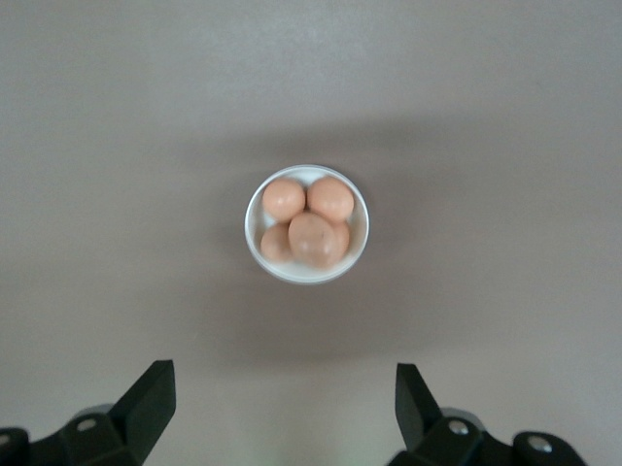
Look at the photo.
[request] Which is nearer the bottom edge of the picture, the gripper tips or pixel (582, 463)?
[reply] Pixel (582, 463).
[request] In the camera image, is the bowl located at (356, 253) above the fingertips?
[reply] Yes.
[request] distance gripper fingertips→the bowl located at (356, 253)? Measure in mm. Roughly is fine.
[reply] Approximately 222 millimeters.
